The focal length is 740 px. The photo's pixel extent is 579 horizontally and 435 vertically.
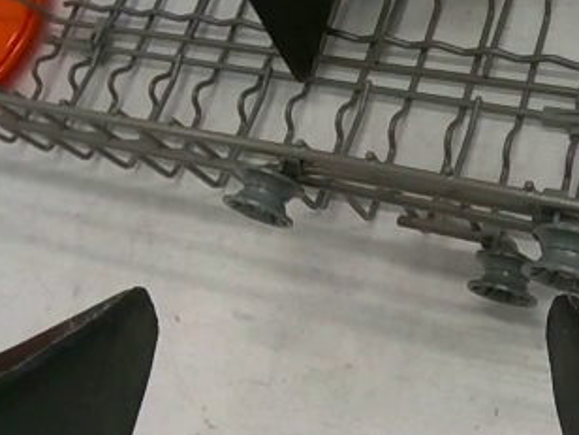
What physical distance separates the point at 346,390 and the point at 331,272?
58 millimetres

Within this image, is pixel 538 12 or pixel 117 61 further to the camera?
pixel 117 61

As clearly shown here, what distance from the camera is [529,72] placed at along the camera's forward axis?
34.8 centimetres

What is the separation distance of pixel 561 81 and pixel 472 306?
116 millimetres

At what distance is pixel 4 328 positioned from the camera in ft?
1.401

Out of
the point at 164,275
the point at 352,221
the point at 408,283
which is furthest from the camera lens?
the point at 164,275

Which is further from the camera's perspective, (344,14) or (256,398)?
(344,14)

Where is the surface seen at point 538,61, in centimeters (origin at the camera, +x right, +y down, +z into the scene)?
(12.1, -7.6, 34.6)

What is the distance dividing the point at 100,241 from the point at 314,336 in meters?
0.141

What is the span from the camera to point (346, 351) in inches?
13.52

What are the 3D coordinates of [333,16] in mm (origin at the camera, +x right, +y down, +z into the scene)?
(25, -109, 401)

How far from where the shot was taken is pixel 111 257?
16.33 inches

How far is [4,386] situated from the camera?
97 mm

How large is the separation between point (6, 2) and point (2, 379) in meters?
0.437

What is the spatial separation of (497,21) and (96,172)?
0.782 feet

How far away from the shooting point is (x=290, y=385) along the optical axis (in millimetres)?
349

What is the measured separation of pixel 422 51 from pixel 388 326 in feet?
0.466

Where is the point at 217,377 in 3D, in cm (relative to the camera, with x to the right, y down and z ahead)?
(-3.4, 7.8, 36.6)

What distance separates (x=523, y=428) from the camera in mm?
300

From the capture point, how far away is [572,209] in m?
0.232

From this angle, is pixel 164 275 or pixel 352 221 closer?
pixel 352 221

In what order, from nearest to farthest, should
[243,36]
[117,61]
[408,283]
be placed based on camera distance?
[408,283], [243,36], [117,61]

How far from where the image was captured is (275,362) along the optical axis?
14.01 inches
